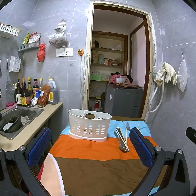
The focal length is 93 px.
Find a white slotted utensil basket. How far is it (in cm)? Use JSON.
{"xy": [89, 125], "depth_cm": 37.8}
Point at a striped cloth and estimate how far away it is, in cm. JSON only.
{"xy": [88, 150], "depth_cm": 34.5}
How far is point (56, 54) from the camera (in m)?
0.778
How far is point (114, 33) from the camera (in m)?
1.677
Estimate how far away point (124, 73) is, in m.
1.949
